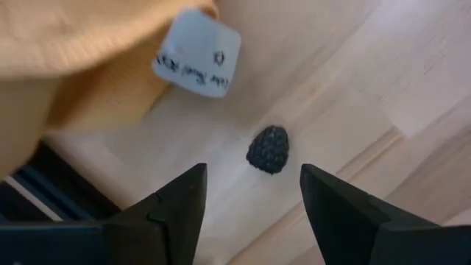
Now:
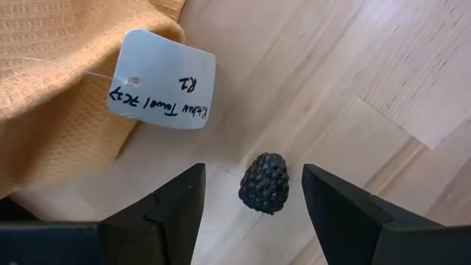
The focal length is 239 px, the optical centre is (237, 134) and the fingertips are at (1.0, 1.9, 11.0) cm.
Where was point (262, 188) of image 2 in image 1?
[267, 152]
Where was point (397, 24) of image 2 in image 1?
[400, 28]
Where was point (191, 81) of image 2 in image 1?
[221, 57]
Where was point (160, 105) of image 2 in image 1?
[194, 73]
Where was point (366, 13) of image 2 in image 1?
[376, 14]
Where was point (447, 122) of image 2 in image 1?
[423, 118]
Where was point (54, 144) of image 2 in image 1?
[94, 96]
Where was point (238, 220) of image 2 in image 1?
[243, 176]
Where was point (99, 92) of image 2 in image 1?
[144, 55]
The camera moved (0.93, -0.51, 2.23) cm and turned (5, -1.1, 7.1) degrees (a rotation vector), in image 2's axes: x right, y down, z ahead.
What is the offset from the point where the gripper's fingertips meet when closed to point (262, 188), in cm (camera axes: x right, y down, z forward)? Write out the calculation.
Same point in image 1: (267, 152)
Lens distortion: small
Without the rotation = (267, 152) rotated by (-5, 1.1, -7.1) degrees = (275, 169)
Disparity in y = 169 − 188 = -19 px
Pixels from centre = 169 − 134 = 35 px
Depth = (focal length × move down − pixels from centre × move ahead) / disparity = (239 × (-0.51) − 35 × 2.23) / (-19) = (-121.89 − 78.05) / (-19) = -199.94 / (-19) = 10.5 cm
Right of the camera = (x − centre x) × depth / focal length = (262 − 237) × 10.5 / 239 = 1.1 cm
Down from the camera = (y − centre y) × depth / focal length = (188 − 134) × 10.5 / 239 = 2.4 cm
From the fingertips = (right, down, depth) − fingertips = (1.1, 2.4, 10.5) − (1.0, 1.9, 11.0) = (0.1, 0.5, -0.5) cm
Would the fingertips close on that exact spot? yes
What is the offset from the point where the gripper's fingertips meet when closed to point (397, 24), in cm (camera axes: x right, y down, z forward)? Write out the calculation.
Same point in image 1: (400, 28)
Lens distortion: small
Without the rotation = (400, 28) rotated by (-5, 1.1, -7.1) degrees = (388, 32)
Disparity in x = 388 − 397 = -9 px, too small to triangulate
Depth ≈ 10.0 cm
Right of the camera ≈ 6.8 cm
Down from the camera ≈ -4.7 cm
From the fingertips = (right, down, depth) − fingertips = (6.8, -4.7, 10.0) − (1.0, 1.9, 11.0) = (5.8, -6.6, -1.0) cm
Would the fingertips close on that exact spot? no
